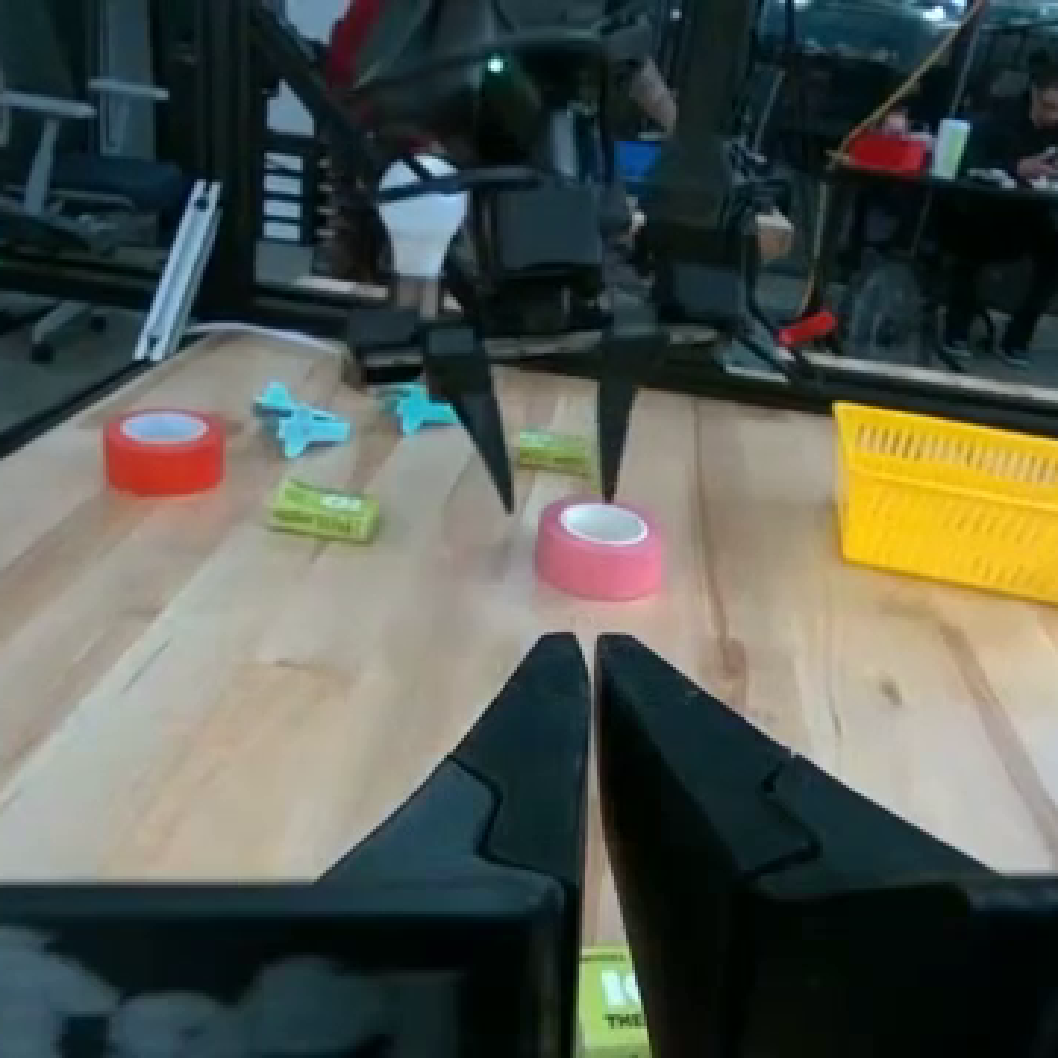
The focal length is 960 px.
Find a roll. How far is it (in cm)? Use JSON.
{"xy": [601, 545], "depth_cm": 43.9}
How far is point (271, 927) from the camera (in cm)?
3.4
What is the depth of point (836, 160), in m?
3.539
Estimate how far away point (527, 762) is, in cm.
7.4
